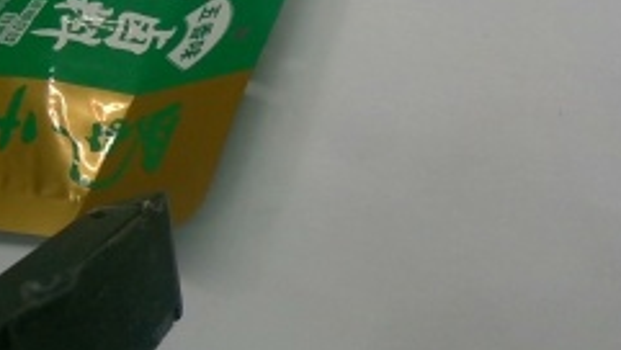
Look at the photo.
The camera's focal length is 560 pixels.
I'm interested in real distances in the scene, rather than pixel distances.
Question: I'm wondering how far the point at (619, 45) is from the point at (323, 256).
Answer: 5.8 inches

Question: How far does the point at (493, 140) lie from the point of view of this shot?
Answer: 7.5 inches

Question: Compare the depth of the point at (619, 45) and the point at (323, 256); which is closer to the camera?
Answer: the point at (323, 256)

Question: distance from camera to the point at (416, 163)?
Answer: 7.4 inches

Question: How far back from the lens is the point at (408, 117)?
Answer: 8.0 inches

Question: Is the point at (331, 168) more than 10 inches from where the picture was taken?
Answer: no

